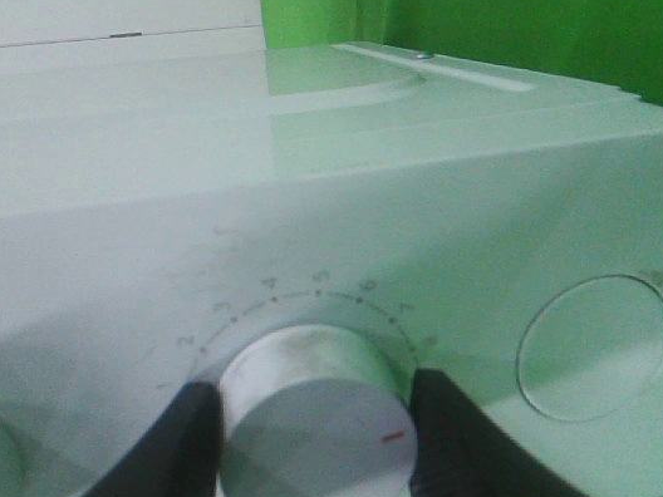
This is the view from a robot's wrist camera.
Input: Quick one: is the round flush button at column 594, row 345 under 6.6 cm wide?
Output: yes
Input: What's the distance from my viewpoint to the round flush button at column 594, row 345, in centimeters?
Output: Somewhere near 12.7 cm.
